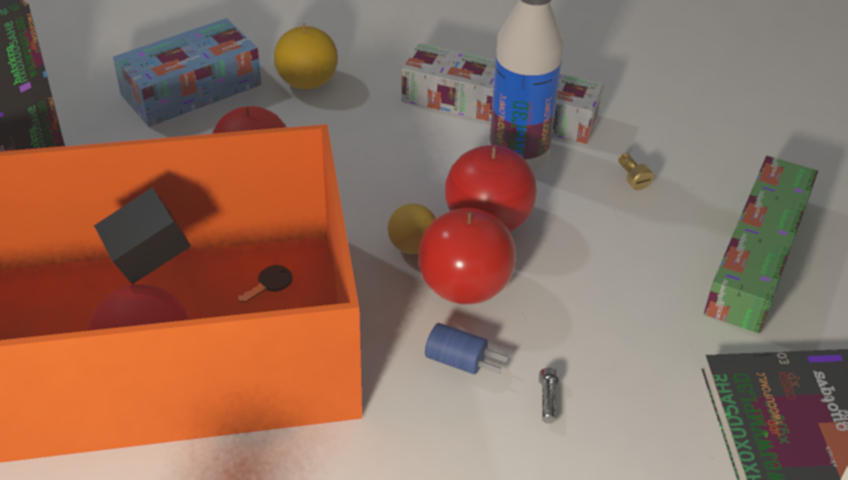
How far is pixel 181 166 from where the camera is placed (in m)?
0.879

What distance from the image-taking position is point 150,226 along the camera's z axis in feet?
2.653

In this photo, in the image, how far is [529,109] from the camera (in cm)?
98.0

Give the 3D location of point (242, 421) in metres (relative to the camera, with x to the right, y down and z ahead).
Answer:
(-0.130, 0.130, 0.800)

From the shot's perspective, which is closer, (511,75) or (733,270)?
(733,270)

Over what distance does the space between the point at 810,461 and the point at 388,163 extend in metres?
0.456

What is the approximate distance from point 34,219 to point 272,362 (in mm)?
264

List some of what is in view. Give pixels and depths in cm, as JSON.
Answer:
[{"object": "box", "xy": [187, 71], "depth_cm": 105.5}]

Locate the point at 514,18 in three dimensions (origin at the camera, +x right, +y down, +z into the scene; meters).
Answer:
(0.076, -0.187, 0.941)

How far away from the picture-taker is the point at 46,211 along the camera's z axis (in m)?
0.887

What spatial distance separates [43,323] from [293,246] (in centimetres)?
21.0

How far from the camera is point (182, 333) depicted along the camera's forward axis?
2.386 feet

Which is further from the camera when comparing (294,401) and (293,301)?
(293,301)

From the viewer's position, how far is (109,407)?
0.766 metres

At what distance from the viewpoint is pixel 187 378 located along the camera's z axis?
75.8 cm

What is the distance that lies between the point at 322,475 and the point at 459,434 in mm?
104

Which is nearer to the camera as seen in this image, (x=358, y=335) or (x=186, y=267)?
(x=358, y=335)

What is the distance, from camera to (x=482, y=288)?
0.868 metres
